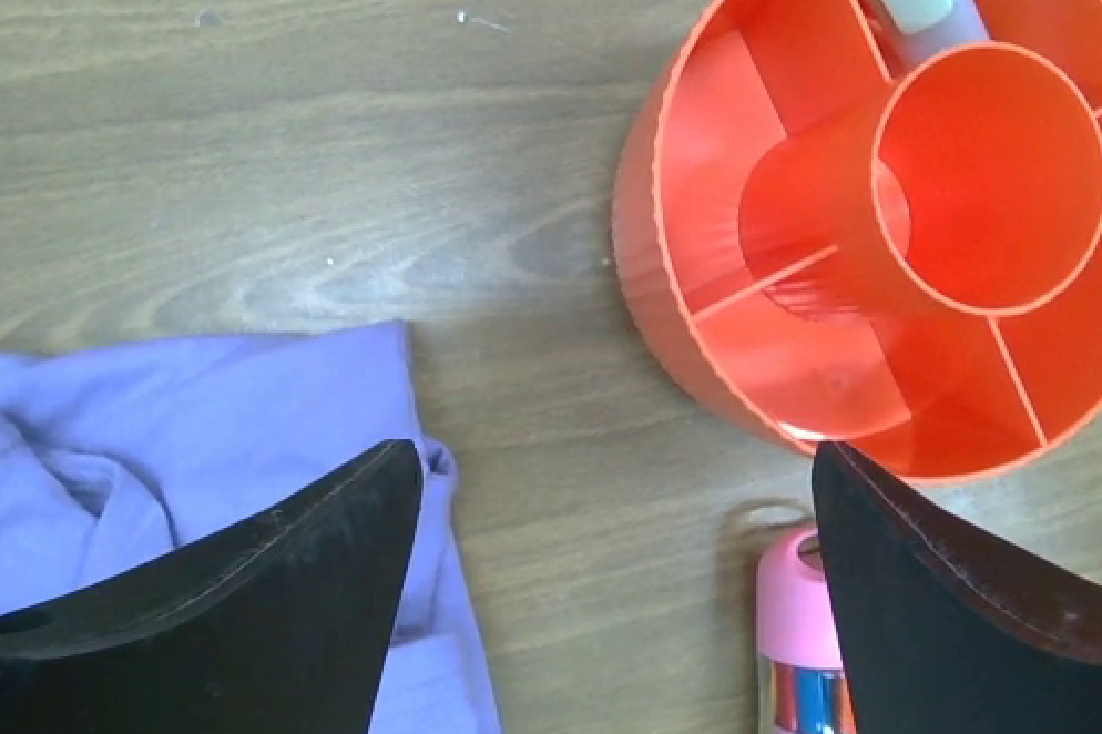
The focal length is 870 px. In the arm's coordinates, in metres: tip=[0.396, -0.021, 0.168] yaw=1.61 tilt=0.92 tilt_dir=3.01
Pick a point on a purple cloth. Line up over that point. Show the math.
Purple cloth: pixel (85, 464)
Going straight down, the gripper lands at: (534, 419)
Error right in the image ≈ -0.131 m
Error up in the image ≈ -0.011 m
Image right, in the arm's axes = (cos(yaw), sin(yaw)) = (cos(1.61), sin(1.61)) = (-0.039, 0.999)
Image up, in the arm's axes = (-sin(yaw), cos(yaw)) = (-0.999, -0.039)
Move = error right · image right + error up · image up = -0.131 · (-0.039, 0.999) + (-0.011) · (-0.999, -0.039) = (0.016, -0.130) m
Goal = tip + move = (0.396, -0.021) + (0.016, -0.130) = (0.412, -0.151) m
Length of the move = √(0.016² + (-0.130)²) = 0.131 m
Already lined up (within 0.02 m)? 0.131 ≥ 0.02, so no
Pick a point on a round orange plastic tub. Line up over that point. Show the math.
Round orange plastic tub: pixel (1023, 207)
Going straight down, the gripper lands at: (534, 419)
Error right in the image ≈ 0.119 m
Error up in the image ≈ 0.058 m
Image right, in the arm's axes = (cos(yaw), sin(yaw)) = (cos(1.61), sin(1.61)) = (-0.039, 0.999)
Image up, in the arm's axes = (-sin(yaw), cos(yaw)) = (-0.999, -0.039)
Move = error right · image right + error up · image up = 0.119 · (-0.039, 0.999) + 0.058 · (-0.999, -0.039) = (-0.063, 0.117) m
Goal = tip + move = (0.396, -0.021) + (-0.063, 0.117) = (0.333, 0.096) m
Length of the move = √((-0.063)² + 0.117²) = 0.133 m
Already lined up (within 0.02 m)? 0.133 ≥ 0.02, so no
